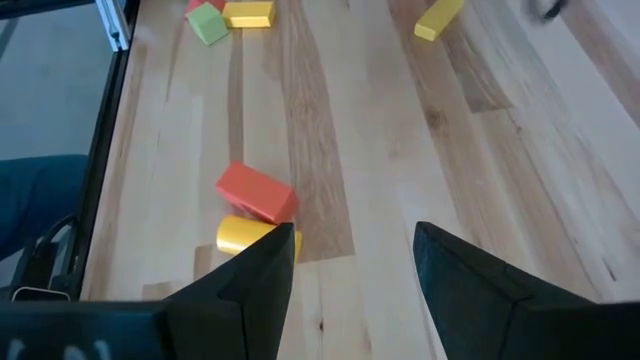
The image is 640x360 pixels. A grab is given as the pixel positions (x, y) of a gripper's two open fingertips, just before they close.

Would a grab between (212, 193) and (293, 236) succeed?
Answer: Yes

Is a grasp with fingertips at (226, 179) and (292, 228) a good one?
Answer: Yes

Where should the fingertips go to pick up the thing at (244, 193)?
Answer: [[209, 252], [290, 180]]

